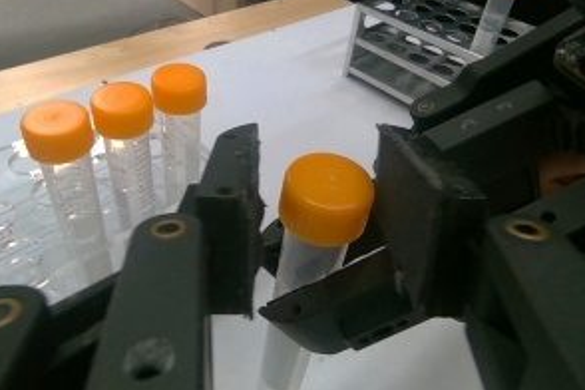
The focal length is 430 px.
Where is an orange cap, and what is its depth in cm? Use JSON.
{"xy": [329, 188], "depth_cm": 9.3}
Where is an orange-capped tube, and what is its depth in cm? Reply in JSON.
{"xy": [120, 100], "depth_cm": 14.8}
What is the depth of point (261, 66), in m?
0.42
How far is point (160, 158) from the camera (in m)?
0.19
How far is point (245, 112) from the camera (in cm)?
36.1
